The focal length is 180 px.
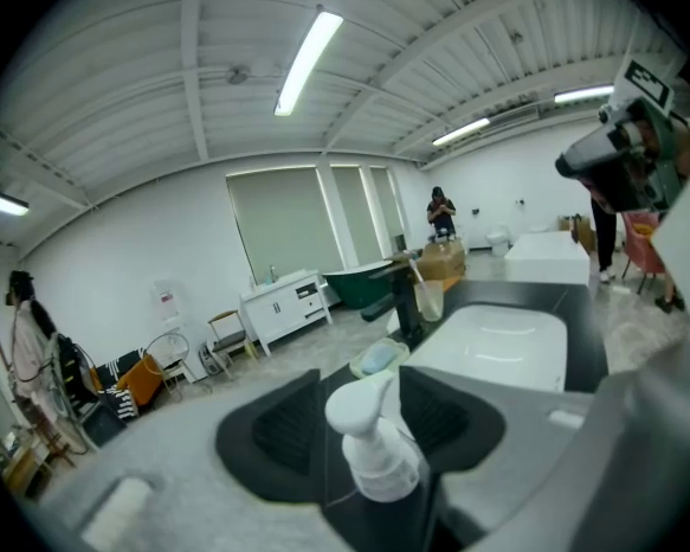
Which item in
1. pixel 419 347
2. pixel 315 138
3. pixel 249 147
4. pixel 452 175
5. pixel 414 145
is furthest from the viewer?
pixel 452 175

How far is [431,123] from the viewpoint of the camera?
2466 mm

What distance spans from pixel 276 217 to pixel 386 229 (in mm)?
2144

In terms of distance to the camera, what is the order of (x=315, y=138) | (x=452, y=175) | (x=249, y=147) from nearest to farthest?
(x=249, y=147) < (x=315, y=138) < (x=452, y=175)

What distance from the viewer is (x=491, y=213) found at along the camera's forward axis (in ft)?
11.252

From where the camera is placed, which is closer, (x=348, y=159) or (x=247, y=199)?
(x=247, y=199)

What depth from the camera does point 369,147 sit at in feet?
10.014

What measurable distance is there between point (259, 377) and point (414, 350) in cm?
178.4

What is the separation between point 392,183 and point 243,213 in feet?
10.381

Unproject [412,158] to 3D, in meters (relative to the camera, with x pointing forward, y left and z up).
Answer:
(3.699, -1.584, 2.848)

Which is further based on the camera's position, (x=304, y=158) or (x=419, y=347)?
(x=304, y=158)

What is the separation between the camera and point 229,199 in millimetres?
2208

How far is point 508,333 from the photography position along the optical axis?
0.332m

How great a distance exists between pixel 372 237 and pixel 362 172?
1355mm

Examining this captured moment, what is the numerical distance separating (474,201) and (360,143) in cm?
307.9

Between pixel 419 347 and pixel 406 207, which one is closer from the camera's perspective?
pixel 419 347

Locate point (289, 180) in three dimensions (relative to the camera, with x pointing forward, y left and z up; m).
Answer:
(2.673, 0.911, 1.550)

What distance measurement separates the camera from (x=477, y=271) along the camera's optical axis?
260.3cm

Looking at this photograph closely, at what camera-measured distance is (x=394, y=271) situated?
1.288 ft

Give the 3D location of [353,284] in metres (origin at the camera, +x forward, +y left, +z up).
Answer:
(2.447, -0.114, -0.121)

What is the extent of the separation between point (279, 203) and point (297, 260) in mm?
935

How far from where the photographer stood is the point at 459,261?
2.541 meters

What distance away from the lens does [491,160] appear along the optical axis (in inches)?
115.65
